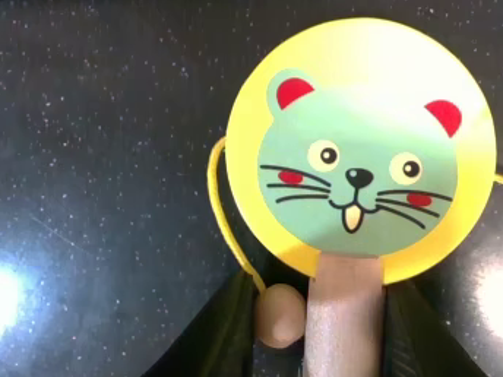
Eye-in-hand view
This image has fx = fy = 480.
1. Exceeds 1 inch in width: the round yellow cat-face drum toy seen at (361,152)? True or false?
true
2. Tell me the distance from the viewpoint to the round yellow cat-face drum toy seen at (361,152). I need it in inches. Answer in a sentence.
The camera is separated from the round yellow cat-face drum toy seen at (361,152) by 3.4 inches.
